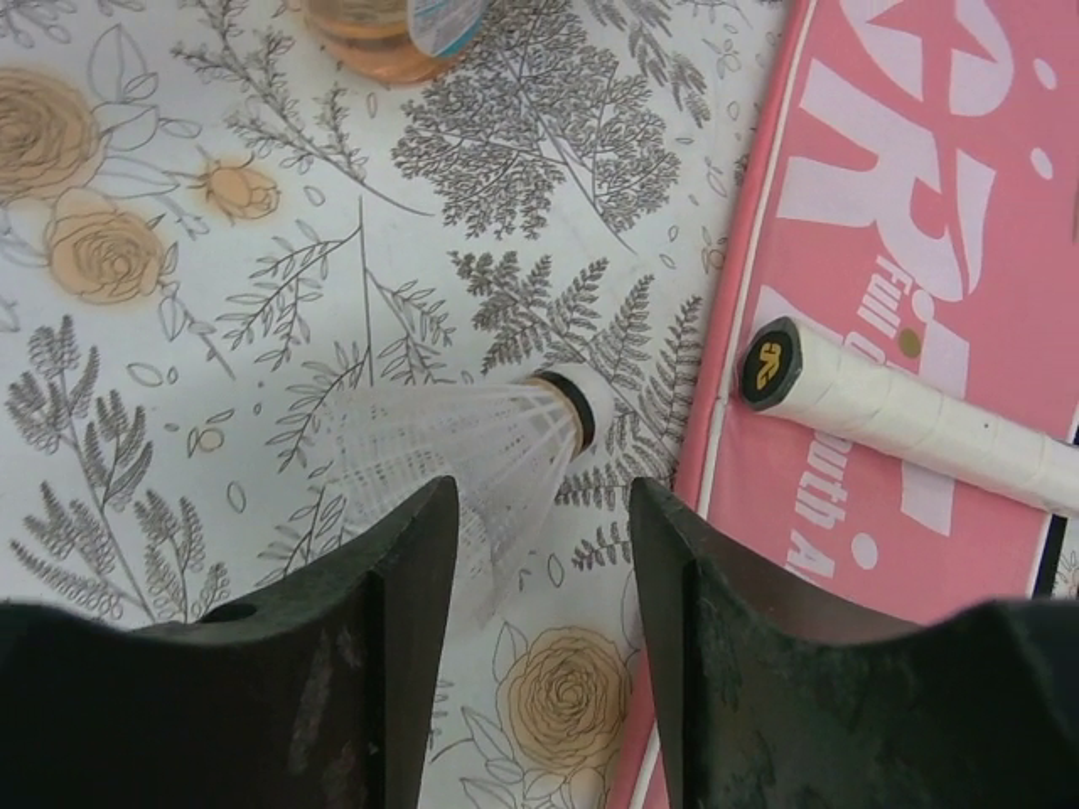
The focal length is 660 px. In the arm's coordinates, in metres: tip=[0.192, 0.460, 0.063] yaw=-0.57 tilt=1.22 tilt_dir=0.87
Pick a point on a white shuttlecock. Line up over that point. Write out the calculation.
White shuttlecock: pixel (503, 439)
Going straight down, the gripper lands at: (495, 524)
Offset right in the image ≈ 0.000 m
Offset up in the image ≈ 0.022 m
Image right, in the arm's axes = (cos(yaw), sin(yaw)) = (cos(-0.57), sin(-0.57)) = (0.842, -0.540)
Image up, in the arm's axes = (-sin(yaw), cos(yaw)) = (0.540, 0.842)
Move = offset right × image right + offset up × image up = 0.000 × (0.842, -0.540) + 0.022 × (0.540, 0.842) = (0.012, 0.019) m
Goal = tip + move = (0.192, 0.460) + (0.012, 0.019) = (0.204, 0.479) m
Length of the move = √(0.012² + 0.019²) = 0.022 m
Lined up before the move (within 0.02 m)? 0.022 ≥ 0.02, so no
